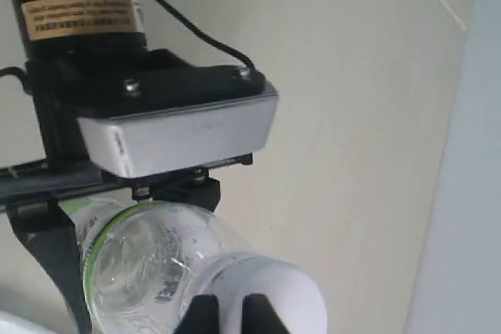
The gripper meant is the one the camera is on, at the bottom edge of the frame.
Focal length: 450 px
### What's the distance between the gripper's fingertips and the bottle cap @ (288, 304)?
0.016 m

